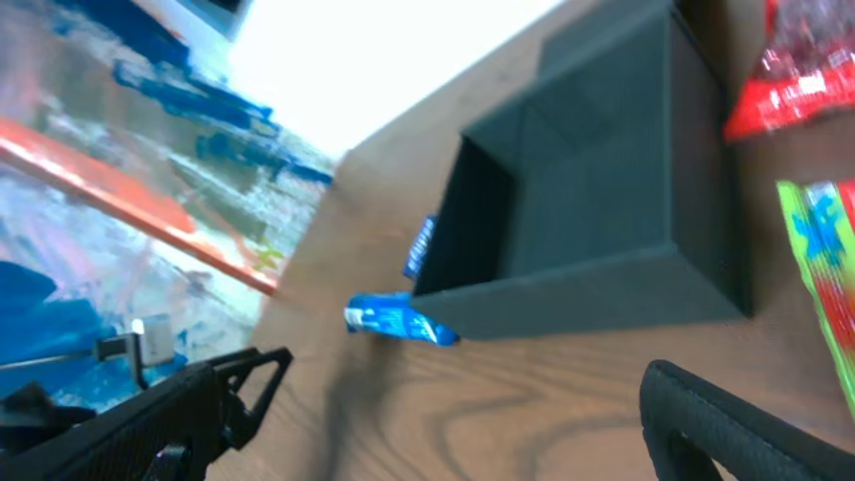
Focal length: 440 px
Which border of the image, left or right, is nearer to the box at [585, 241]?
=> right
Which of the image's two halves, left or right, should you print if you want the part of the box at [585, 241] in the print?
=> right
